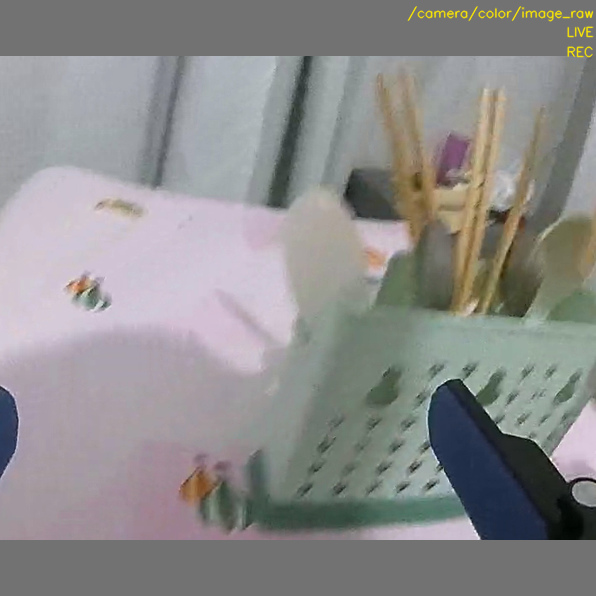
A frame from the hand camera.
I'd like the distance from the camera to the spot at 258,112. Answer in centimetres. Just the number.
104.5
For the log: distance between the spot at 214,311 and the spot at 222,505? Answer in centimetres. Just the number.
20.1
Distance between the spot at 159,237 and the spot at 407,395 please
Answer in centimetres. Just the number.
38.1
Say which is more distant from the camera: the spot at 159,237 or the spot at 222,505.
spot at 159,237
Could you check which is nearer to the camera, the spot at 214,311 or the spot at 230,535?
spot at 230,535
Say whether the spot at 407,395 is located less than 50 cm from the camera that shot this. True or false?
true
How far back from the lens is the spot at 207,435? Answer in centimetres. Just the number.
31.1
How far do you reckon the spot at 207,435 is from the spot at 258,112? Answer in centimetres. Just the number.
87.5
